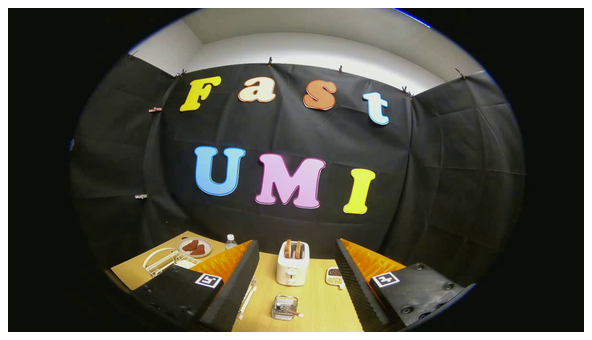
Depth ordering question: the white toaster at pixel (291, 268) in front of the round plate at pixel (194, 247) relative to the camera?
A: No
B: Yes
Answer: B
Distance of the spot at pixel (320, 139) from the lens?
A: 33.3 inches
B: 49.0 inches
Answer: A
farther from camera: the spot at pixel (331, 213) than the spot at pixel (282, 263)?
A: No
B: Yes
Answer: B
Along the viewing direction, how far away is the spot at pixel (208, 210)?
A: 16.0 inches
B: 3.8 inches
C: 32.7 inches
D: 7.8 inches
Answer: C
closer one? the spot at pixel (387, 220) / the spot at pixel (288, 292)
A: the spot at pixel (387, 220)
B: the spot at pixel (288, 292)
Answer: B
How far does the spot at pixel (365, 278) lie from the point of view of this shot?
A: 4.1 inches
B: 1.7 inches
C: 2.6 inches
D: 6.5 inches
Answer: C
